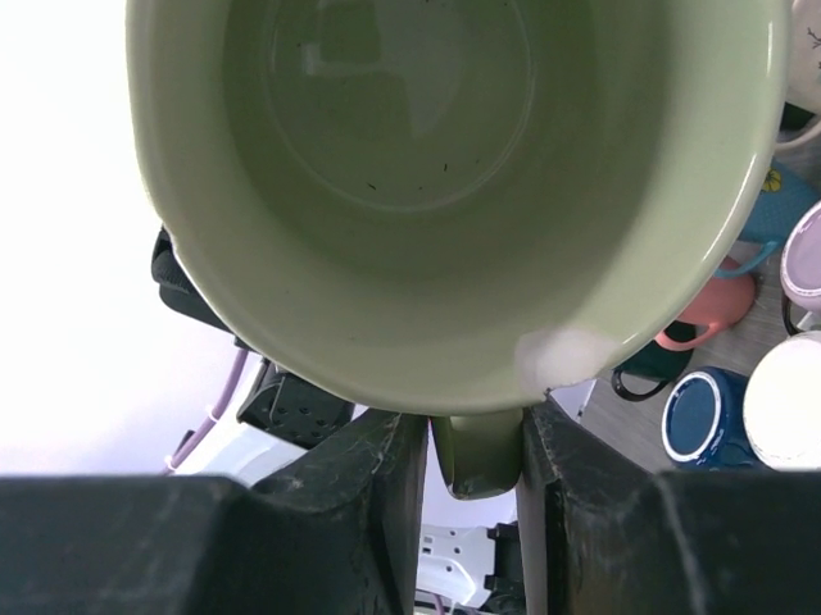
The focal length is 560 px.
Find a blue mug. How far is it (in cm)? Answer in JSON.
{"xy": [789, 197], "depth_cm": 46.4}
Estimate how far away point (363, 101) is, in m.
0.130
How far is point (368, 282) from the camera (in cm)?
11.9
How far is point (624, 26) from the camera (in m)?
0.116
